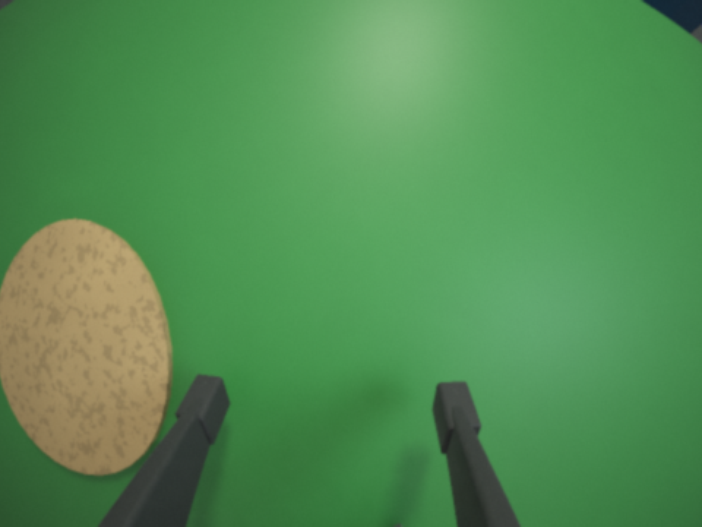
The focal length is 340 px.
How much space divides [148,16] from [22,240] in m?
0.132

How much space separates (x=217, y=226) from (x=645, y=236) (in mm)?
200

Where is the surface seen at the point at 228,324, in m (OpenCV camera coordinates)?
(-0.041, 0.020, 0.108)

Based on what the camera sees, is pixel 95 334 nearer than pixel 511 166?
Yes

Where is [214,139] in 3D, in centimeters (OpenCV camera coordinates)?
(-5.3, -4.8, 11.8)

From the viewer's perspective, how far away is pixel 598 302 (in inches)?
4.73

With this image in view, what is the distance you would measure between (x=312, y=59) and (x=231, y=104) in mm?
40

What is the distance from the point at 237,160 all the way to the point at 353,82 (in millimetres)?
57

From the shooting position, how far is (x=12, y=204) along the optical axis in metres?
0.106

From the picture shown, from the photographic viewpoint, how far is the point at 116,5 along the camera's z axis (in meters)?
0.129

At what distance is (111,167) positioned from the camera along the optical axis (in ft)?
0.372

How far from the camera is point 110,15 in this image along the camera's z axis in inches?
5.00

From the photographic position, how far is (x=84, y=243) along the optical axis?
4.08 inches

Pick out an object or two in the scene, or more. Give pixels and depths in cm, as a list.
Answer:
- coaster (84,347): 9.8 cm

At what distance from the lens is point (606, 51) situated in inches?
5.91

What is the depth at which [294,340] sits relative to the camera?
4.30 inches
